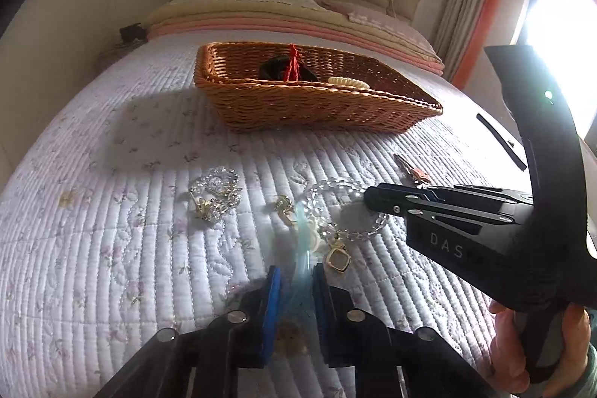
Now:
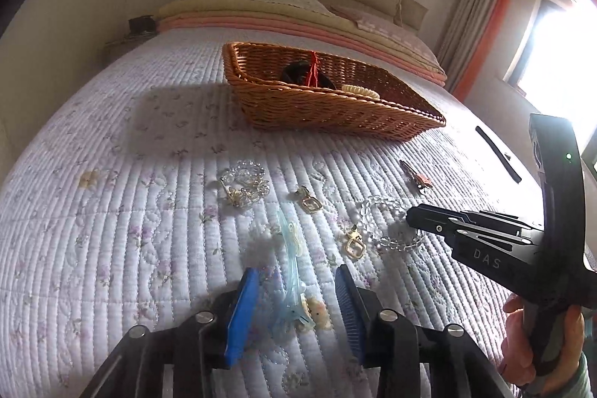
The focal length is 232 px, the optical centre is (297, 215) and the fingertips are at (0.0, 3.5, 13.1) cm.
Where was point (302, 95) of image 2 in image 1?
[274, 91]
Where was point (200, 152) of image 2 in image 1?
[173, 162]
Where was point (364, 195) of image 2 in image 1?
[352, 197]
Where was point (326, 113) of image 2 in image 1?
[306, 108]
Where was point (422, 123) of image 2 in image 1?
[416, 112]
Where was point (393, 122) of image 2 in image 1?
[384, 113]
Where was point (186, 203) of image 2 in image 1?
[155, 219]
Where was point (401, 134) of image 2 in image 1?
[395, 126]
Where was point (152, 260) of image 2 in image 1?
[122, 281]
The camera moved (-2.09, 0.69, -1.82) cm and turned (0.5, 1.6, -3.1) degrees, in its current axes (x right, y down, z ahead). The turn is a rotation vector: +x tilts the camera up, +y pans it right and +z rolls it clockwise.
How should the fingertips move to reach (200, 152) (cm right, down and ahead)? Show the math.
Same point in image 1: (173, 162)
Lens distortion: too large to triangulate
Estimated depth ≈ 18.6 cm
Right of the camera ≈ -8.6 cm
Down from the camera ≈ -5.5 cm
Offset = (right, down, depth) − fingertips = (-8.6, -5.5, 18.6) − (0.0, 3.5, 13.1) = (-8.6, -9.0, 5.5) cm
Between the fingers? no
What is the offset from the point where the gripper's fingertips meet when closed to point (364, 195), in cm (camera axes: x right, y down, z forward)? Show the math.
Same point in image 1: (352, 197)
Lens distortion: too large to triangulate
Estimated depth ≈ 20.3 cm
Right of the camera ≈ 6.1 cm
Down from the camera ≈ -1.7 cm
Offset = (right, down, depth) − fingertips = (6.1, -1.7, 20.3) − (0.0, 3.5, 13.1) = (6.1, -5.2, 7.2) cm
Between the fingers? no
